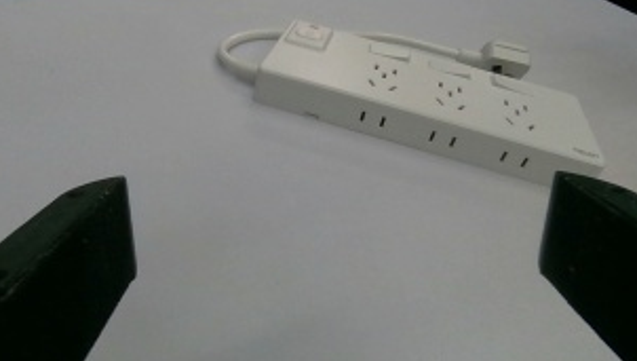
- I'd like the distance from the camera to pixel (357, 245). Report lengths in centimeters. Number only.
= 22.1
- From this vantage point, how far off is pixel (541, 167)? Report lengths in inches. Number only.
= 11.0
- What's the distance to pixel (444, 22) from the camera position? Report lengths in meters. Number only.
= 0.464
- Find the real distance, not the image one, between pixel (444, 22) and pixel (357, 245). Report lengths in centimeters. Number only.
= 32.7
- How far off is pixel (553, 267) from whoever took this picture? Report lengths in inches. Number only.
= 3.8
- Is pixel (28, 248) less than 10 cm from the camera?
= Yep.
